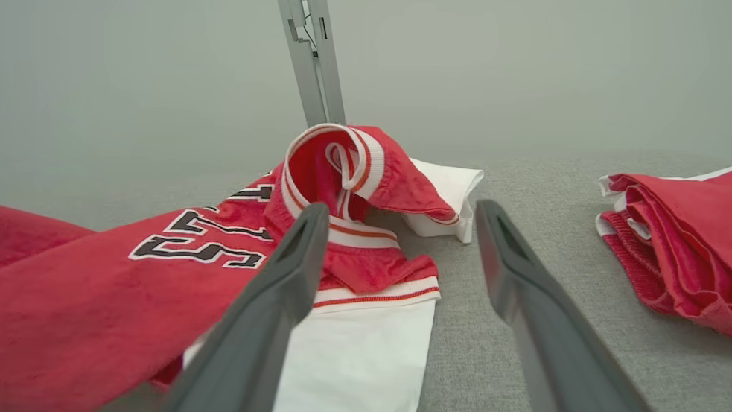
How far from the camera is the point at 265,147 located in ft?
2.477

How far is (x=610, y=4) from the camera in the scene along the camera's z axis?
535 millimetres

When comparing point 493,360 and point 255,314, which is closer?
point 255,314

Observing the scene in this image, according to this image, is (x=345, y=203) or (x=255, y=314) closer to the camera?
(x=255, y=314)

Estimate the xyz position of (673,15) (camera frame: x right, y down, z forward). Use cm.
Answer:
(49.5, -30.6, 53.0)

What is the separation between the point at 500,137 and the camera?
68.5 cm

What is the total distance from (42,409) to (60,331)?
0.123 ft

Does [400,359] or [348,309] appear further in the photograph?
[348,309]

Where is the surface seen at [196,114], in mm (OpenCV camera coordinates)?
(-332, -181, 731)

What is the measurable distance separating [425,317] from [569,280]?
0.104 meters

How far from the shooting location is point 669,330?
20.5 centimetres

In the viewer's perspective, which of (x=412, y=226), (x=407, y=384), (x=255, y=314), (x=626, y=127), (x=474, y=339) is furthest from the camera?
(x=626, y=127)

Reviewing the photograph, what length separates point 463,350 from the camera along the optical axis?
0.702 feet

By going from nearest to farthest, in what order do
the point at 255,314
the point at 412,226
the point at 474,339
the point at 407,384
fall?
the point at 255,314 → the point at 407,384 → the point at 474,339 → the point at 412,226

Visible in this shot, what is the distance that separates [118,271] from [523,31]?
2.067ft

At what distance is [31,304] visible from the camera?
178mm

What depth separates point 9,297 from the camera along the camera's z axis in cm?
17.5

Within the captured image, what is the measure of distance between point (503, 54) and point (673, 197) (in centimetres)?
46.2

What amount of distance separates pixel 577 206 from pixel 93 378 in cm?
35.2

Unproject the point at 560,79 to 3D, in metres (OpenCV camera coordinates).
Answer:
(0.341, -0.221, 0.610)

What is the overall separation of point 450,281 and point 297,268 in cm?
19.1

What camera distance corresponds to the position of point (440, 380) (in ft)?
0.664

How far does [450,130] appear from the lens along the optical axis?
2.256ft
